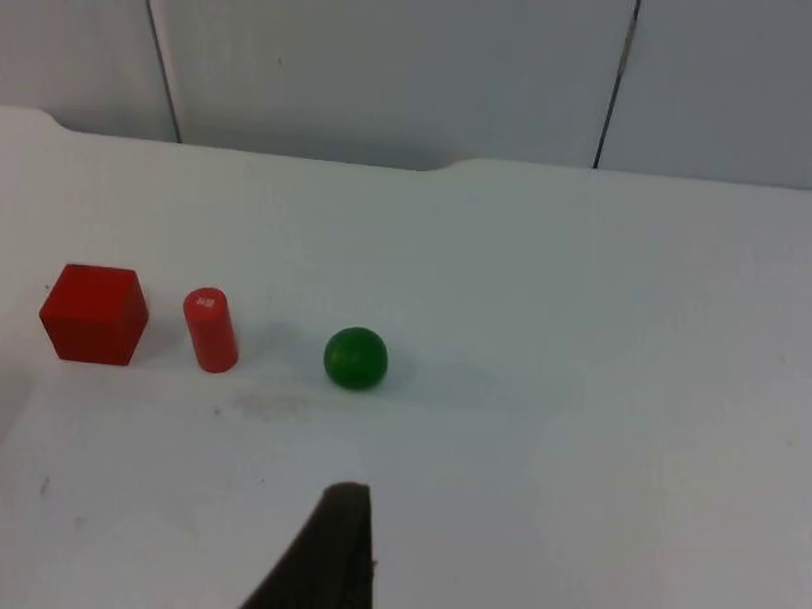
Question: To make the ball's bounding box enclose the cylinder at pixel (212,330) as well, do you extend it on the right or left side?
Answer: left

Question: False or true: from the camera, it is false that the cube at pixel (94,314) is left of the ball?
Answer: false

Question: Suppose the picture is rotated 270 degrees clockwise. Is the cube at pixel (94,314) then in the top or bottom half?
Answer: bottom

